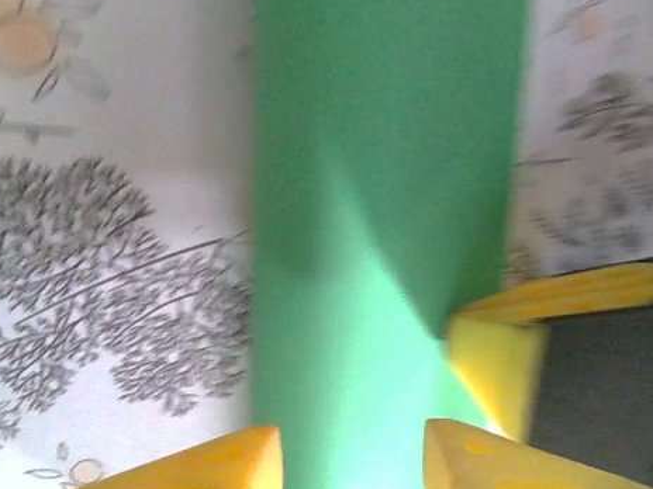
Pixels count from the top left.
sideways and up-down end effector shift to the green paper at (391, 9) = 11 millimeters to the right, then 66 millimeters up
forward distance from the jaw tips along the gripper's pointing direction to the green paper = 85 millimeters
